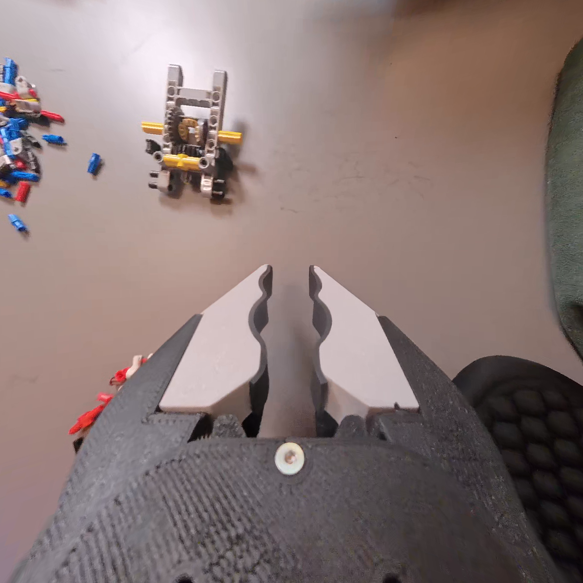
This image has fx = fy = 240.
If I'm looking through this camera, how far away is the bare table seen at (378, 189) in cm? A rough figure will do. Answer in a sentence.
I'd say 18 cm.
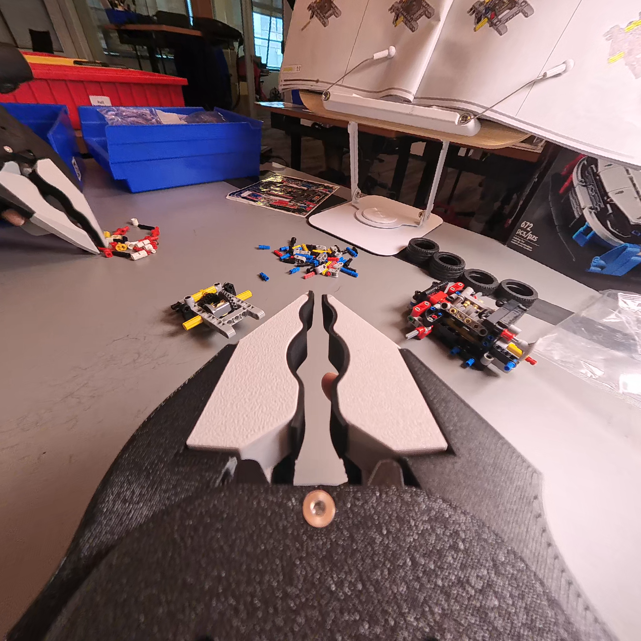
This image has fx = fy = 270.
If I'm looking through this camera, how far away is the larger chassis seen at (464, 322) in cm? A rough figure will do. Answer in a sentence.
I'd say 25 cm.
